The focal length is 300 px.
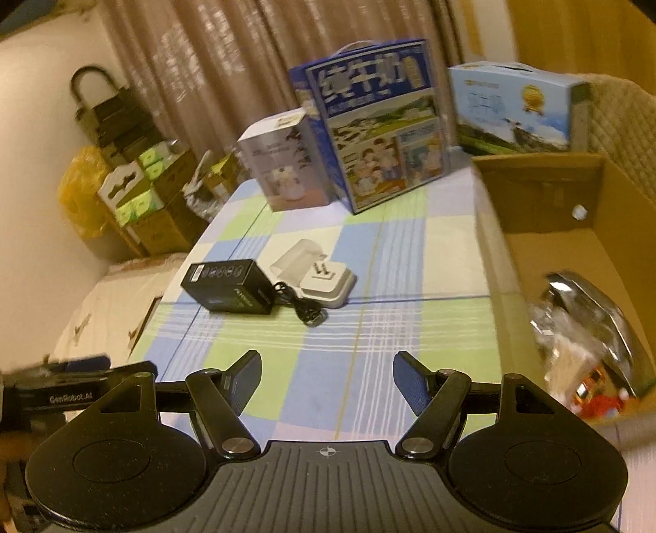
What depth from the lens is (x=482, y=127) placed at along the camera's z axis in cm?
51.3

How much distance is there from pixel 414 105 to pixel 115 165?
170.9cm

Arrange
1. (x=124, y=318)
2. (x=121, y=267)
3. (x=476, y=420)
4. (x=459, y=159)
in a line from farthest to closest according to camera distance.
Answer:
(x=121, y=267) → (x=124, y=318) → (x=459, y=159) → (x=476, y=420)

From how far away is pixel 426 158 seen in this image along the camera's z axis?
520mm

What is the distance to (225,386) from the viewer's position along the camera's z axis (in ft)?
0.32

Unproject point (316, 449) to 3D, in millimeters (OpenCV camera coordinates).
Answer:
(-2, 32, 53)

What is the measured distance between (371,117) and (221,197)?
92.1 centimetres

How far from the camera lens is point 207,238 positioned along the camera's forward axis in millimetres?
668

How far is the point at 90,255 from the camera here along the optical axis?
54.18 inches

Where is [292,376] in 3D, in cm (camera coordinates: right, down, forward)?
(-4.2, 11.1, 35.5)

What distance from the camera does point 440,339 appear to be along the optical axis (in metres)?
0.33

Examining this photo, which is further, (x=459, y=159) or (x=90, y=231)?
(x=90, y=231)

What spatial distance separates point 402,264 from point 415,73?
1.071 ft

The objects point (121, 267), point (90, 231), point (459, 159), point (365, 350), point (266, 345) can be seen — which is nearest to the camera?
point (365, 350)

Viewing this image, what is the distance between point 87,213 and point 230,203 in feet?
3.57

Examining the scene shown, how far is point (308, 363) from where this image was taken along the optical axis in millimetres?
362

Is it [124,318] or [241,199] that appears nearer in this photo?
[241,199]

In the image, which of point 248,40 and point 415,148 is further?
point 248,40

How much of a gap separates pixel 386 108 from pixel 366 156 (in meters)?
0.09

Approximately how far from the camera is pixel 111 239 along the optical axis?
1.42 meters

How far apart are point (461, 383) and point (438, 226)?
1.376 feet

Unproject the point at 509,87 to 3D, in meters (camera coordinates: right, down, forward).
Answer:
(0.324, -0.350, 0.390)

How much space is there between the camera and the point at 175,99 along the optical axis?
4.813 feet
